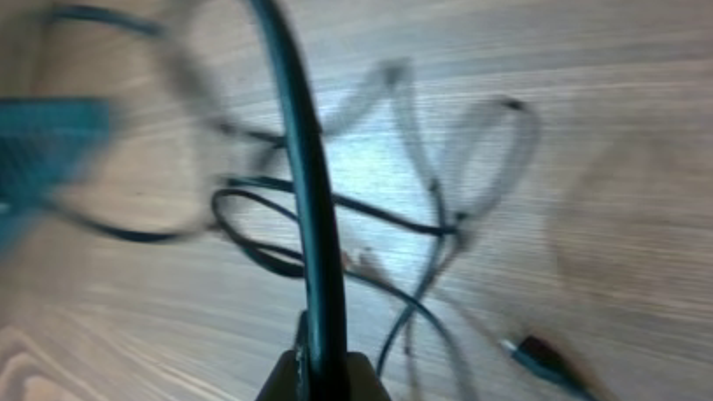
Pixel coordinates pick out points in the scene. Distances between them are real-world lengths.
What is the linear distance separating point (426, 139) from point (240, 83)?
0.24m

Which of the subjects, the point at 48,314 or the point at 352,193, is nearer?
the point at 352,193

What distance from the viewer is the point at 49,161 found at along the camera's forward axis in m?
0.23

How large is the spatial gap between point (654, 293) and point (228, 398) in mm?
367

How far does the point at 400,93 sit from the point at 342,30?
9.8 cm

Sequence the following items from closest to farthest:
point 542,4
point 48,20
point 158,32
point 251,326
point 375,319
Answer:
point 542,4 → point 375,319 → point 251,326 → point 158,32 → point 48,20

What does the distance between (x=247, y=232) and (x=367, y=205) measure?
0.14 meters

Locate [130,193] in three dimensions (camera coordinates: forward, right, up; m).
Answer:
(0.680, -0.276, 0.009)

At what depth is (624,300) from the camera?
0.34 m

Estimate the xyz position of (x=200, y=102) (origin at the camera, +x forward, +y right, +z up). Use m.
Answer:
(0.628, -0.176, 0.111)

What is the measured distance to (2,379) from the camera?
800 millimetres

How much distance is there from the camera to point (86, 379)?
668 mm

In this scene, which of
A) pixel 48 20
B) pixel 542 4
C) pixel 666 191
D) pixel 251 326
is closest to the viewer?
pixel 666 191

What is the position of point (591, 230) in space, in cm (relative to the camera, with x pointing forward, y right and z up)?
(36.1, 14.5, -1.8)

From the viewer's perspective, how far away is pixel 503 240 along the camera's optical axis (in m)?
0.39

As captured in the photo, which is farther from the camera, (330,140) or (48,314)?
(48,314)

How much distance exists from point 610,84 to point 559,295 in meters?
0.14

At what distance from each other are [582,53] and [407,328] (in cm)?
22.8

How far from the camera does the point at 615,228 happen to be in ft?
1.16

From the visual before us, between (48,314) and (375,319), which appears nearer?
(375,319)

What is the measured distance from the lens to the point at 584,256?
0.36m

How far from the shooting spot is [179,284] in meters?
0.59

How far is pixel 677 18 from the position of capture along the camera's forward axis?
1.149ft
